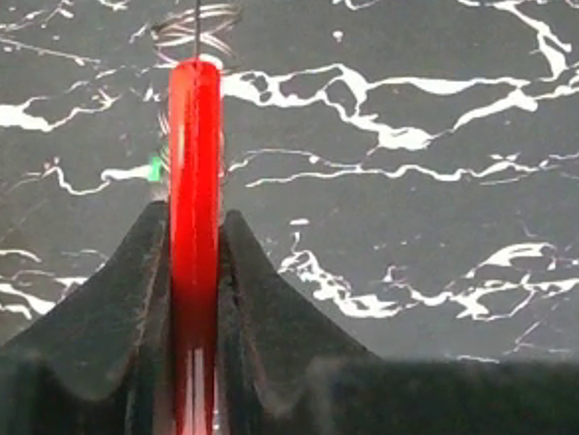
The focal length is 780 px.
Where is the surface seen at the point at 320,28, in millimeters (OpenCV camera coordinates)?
(11, -70, 288)

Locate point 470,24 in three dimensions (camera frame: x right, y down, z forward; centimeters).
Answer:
(6.6, -7.1, 28.9)

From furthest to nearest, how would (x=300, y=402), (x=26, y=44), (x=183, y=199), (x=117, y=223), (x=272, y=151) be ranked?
(x=117, y=223)
(x=272, y=151)
(x=26, y=44)
(x=183, y=199)
(x=300, y=402)

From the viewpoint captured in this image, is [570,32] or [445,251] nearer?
[570,32]

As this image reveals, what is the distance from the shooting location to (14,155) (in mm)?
327

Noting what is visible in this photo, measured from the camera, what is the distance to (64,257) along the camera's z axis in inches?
14.64

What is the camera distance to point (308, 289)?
1.275 ft

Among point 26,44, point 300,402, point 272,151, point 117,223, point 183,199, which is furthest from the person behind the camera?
point 117,223

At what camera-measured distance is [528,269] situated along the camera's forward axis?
1.250 ft

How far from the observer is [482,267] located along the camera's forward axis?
0.380 metres

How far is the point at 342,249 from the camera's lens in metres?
0.370

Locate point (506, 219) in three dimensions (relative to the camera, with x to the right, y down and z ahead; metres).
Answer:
(0.095, 0.000, 0.359)

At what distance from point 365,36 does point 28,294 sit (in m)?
0.218

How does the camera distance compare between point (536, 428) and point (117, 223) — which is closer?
point (536, 428)

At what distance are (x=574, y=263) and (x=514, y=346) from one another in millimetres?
64

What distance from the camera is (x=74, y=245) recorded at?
36.6cm

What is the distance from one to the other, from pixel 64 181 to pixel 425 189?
158 millimetres

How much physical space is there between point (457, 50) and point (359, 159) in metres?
0.063

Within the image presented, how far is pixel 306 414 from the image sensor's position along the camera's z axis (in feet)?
0.113

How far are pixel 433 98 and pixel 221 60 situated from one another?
8.5 centimetres

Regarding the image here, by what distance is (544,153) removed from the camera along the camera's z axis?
1.091 ft

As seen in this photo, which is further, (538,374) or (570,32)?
(570,32)

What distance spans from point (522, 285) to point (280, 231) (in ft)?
0.393
